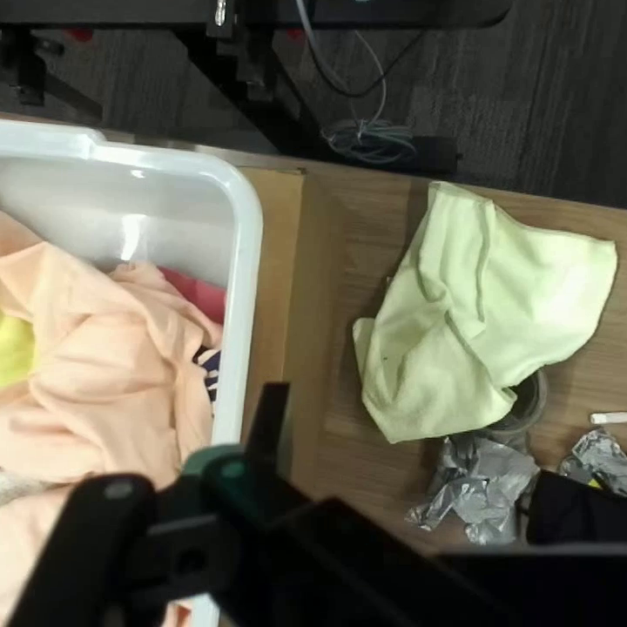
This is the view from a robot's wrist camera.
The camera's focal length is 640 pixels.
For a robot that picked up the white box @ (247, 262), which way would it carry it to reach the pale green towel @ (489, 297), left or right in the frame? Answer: right
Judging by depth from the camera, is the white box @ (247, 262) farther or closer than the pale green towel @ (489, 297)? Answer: closer
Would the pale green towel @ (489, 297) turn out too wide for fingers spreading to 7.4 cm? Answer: yes
